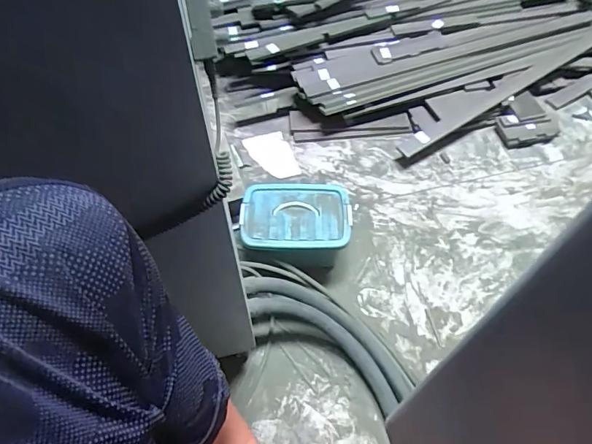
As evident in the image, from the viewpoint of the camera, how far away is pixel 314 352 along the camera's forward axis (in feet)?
5.416

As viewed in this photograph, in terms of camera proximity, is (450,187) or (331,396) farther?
(450,187)

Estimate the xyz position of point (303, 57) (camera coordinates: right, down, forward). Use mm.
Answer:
(40, -901, 2426)

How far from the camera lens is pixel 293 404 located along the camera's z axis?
5.092 ft

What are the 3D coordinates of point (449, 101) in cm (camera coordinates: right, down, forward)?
(80.5, -63.1, 232.9)

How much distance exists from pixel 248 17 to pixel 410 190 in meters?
1.487

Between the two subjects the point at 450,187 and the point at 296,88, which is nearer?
the point at 450,187

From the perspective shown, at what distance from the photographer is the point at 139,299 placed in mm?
258

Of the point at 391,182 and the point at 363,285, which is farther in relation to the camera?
the point at 391,182

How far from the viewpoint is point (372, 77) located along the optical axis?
7.724 ft

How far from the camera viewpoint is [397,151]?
227.9 centimetres

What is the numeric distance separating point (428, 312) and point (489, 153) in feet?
3.361

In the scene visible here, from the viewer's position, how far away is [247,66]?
257.7 centimetres

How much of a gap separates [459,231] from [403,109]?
729 mm

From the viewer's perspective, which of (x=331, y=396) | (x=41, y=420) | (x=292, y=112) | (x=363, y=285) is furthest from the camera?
(x=292, y=112)

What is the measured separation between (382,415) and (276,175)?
1.243m

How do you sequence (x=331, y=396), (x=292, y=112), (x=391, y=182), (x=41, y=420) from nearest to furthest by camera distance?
(x=41, y=420) < (x=331, y=396) < (x=391, y=182) < (x=292, y=112)

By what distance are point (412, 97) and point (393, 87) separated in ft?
0.369

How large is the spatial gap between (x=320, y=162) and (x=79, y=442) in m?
2.112

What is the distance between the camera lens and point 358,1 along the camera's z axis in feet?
8.432

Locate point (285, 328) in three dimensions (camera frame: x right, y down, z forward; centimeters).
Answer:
(-4.2, 40.8, 169.2)

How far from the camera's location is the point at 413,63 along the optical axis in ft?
7.870

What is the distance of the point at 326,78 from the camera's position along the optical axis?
232.4 cm
